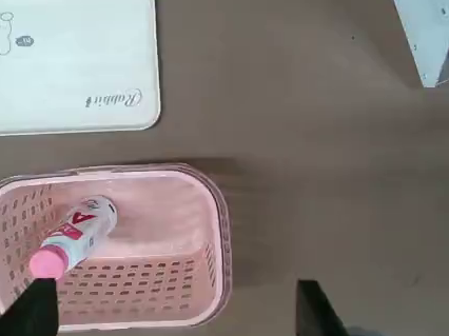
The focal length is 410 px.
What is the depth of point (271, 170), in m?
0.630
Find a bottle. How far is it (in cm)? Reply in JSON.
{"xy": [90, 221], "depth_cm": 54.5}
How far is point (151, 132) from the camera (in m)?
0.629
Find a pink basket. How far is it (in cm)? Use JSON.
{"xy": [160, 271], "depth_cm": 61.6}
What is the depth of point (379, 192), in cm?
62.8
